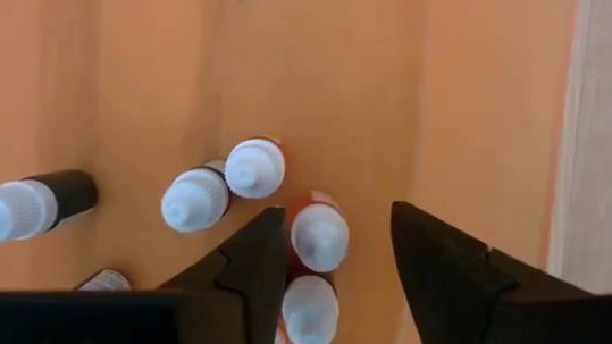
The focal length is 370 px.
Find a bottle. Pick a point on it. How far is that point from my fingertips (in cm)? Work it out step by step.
Where the fingertips would meet: at (341, 215), depth: about 10.9 cm
Bottle: at (34, 203), depth: about 10.5 cm
Forward = object depth - fingertip depth = 10.5 - 10.9 = -0.4 cm
Right of the fingertips: about -8.9 cm
Down from the fingertips: about -0.4 cm
Total distance = sqrt(forward^2 + right^2 + down^2) = sqrt((-0.4)^2 + (-8.9)^2 + (-0.4)^2) = 8.9 cm
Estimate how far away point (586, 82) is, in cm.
13.6
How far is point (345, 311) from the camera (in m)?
0.138
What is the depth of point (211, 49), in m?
0.133
